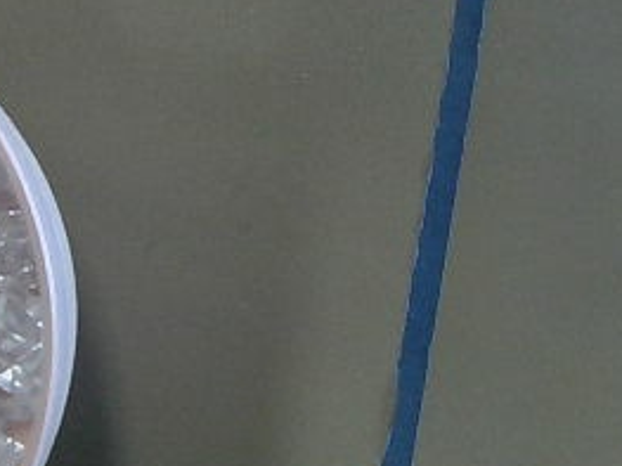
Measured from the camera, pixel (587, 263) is 14 inches away.
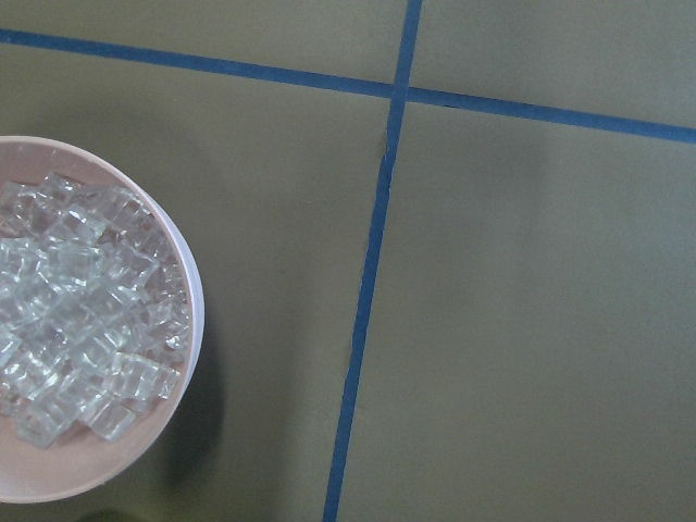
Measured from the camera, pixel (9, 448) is 12 inches away.
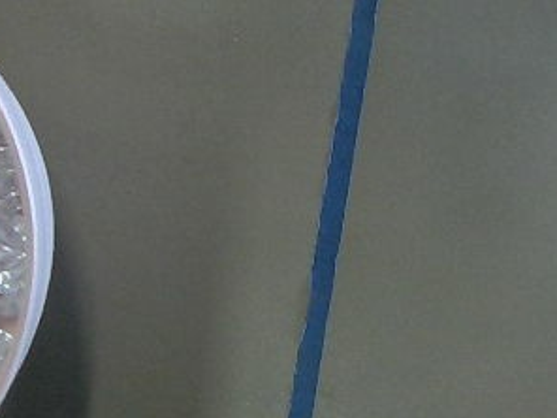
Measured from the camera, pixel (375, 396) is 14 inches away.
